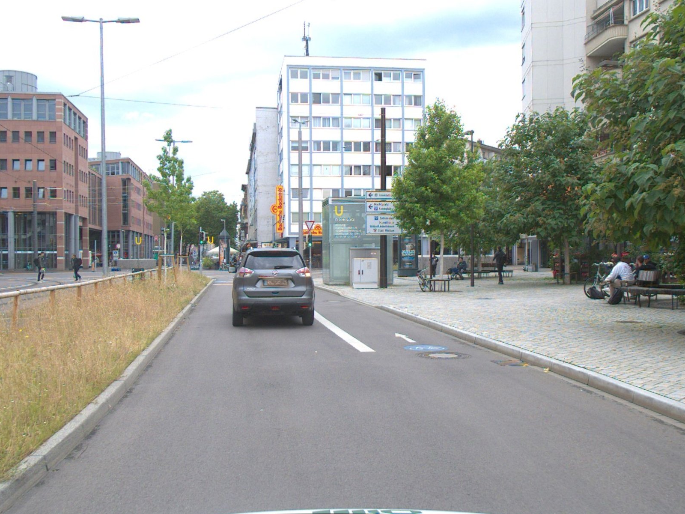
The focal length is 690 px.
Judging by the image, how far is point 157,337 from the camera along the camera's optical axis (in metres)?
12.0

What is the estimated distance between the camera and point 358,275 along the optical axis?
32.3 metres

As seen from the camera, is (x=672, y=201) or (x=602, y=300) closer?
(x=672, y=201)

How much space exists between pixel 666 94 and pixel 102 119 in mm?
16594

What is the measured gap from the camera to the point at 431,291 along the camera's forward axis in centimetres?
2971

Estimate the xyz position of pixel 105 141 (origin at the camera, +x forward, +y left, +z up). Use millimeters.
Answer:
(21785, 7537, 3472)

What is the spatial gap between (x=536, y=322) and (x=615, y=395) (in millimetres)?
7422

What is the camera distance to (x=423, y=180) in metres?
29.0

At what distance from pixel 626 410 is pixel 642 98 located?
258 inches

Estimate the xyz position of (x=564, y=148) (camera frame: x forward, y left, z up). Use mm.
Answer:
(31858, -10187, 4737)

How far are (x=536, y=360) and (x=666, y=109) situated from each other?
6500 millimetres

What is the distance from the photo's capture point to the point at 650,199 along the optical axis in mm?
10704

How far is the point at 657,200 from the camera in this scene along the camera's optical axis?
36.7ft

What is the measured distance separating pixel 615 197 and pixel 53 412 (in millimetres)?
9653

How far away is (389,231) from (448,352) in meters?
21.8

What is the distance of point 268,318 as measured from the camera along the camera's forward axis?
14611 mm

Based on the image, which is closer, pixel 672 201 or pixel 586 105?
pixel 672 201

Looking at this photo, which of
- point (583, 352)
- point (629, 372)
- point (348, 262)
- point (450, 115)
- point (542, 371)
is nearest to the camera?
point (629, 372)

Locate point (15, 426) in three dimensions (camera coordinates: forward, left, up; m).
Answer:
(5.46, 2.60, -1.29)

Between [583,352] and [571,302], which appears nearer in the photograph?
[583,352]

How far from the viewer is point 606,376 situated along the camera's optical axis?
836 centimetres

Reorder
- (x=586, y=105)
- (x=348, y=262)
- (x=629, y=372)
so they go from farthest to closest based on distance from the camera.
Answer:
(x=348, y=262), (x=586, y=105), (x=629, y=372)

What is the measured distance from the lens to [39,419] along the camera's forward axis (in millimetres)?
5804
